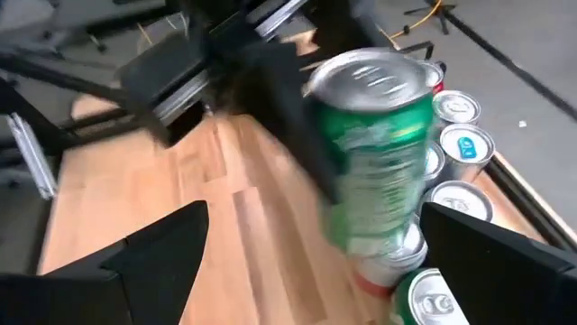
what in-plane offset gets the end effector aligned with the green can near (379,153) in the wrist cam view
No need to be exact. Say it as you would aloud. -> twenty-eight millimetres to the right, twelve millimetres up
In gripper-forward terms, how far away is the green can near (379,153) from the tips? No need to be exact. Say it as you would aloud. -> thirty-one millimetres
